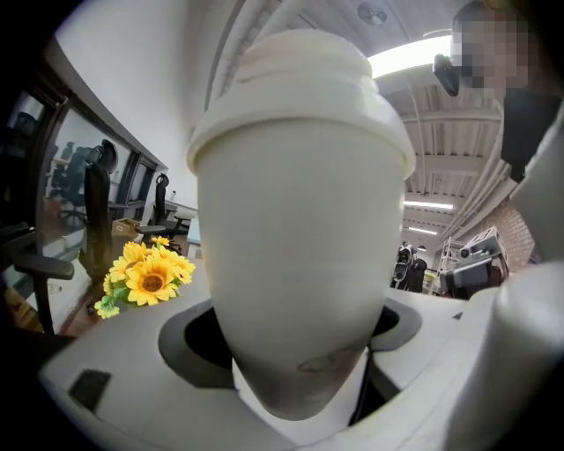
the spot at pixel (179,165) observed depth: 2.57 m
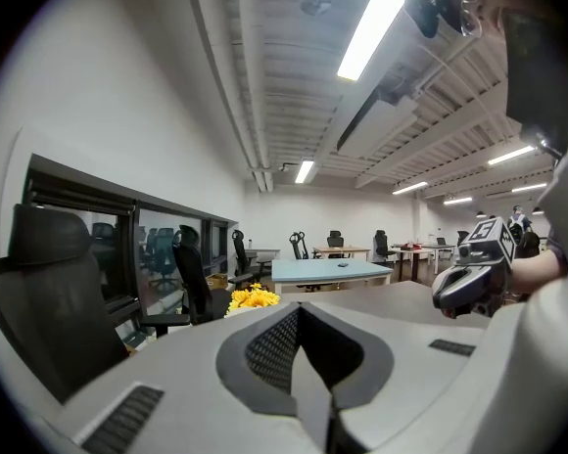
the spot at pixel (297,179) observed depth: 3.30 m
